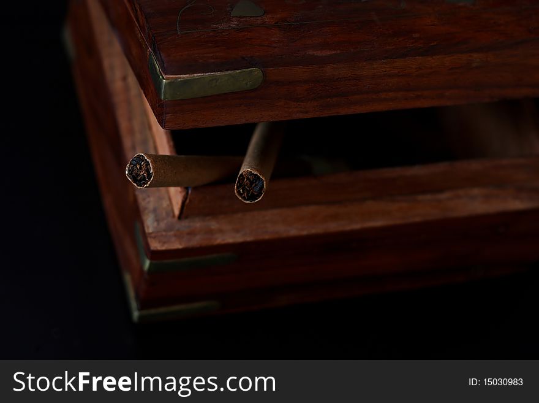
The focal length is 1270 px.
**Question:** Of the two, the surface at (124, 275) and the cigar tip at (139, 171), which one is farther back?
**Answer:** The surface at (124, 275)

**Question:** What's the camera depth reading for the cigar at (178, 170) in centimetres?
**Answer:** Around 34.4 cm

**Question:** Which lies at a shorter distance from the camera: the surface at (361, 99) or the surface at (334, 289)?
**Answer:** The surface at (361, 99)

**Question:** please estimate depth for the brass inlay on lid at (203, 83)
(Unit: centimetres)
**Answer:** Around 32.6 cm

